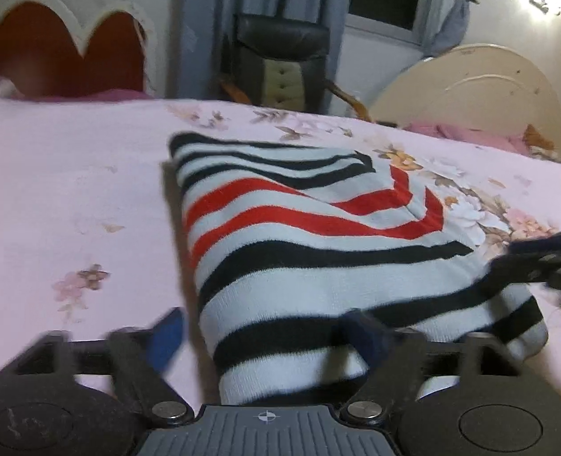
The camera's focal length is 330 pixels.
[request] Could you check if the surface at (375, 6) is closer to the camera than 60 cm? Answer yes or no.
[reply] No
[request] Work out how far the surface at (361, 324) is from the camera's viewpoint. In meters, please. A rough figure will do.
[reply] 0.12 m
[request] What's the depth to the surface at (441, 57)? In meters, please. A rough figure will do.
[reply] 1.52 m
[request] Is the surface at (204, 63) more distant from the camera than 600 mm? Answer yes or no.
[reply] Yes
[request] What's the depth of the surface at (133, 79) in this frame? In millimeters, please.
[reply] 1307 mm
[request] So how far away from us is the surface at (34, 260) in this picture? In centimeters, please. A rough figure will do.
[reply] 16 cm
